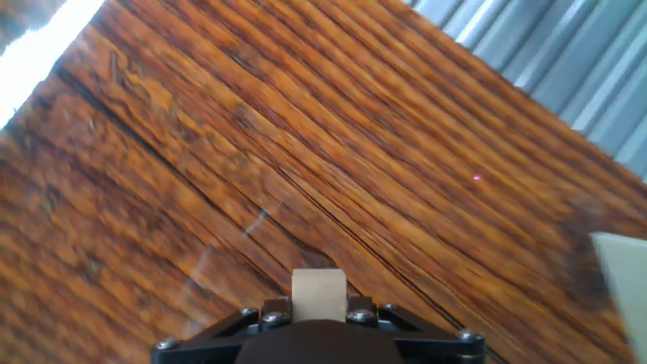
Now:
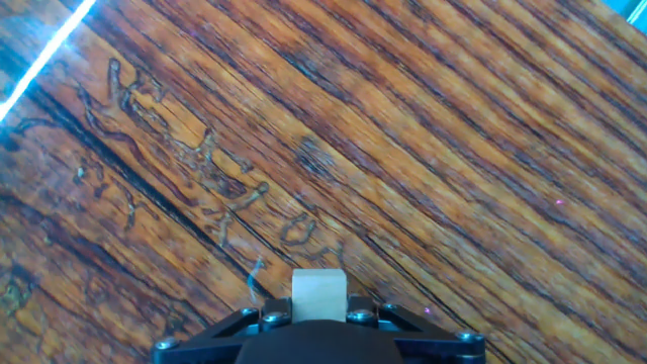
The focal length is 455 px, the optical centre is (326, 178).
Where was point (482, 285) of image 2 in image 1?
[351, 198]
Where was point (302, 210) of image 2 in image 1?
[237, 151]
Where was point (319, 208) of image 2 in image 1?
[248, 150]
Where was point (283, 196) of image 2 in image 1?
[224, 141]
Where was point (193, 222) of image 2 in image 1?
[165, 158]
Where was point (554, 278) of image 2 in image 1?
[396, 193]
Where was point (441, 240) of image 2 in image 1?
[325, 169]
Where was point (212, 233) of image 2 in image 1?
[177, 165]
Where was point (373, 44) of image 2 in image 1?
[281, 44]
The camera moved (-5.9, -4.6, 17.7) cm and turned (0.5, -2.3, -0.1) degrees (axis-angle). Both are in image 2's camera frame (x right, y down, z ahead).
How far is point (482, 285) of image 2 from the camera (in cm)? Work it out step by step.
Match in image 1: (351, 198)
Lens distortion: small
Without the rotation = (351, 198) rotated by (-0.5, 2.3, 0.1) degrees = (369, 202)
Disparity in x = 369 − 482 = -113 px
Pixels from centre = 369 − 326 = 43 px
Depth = (focal length × move right − pixels from centre × move ahead) / disparity = (455 × (-5.9) − 43 × 17.7) / (-113) = (-2684.5 − 761.1) / (-113) = -3445.6 / (-113) = 30.5 cm
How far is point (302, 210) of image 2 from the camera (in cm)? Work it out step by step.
Match in image 1: (237, 151)
Lens distortion: small
Without the rotation = (237, 151) rotated by (-0.5, 2.3, 0.1) degrees = (256, 155)
Disparity in y = 155 − 210 = -55 px
Pixels from centre = 155 − 178 = -23 px
Depth = (focal length × move down − pixels from centre × move ahead) / disparity = (455 × (-4.6) − (-23) × 17.7) / (-55) = (-2093 − (-407.1)) / (-55) = -1685.9 / (-55) = 30.7 cm
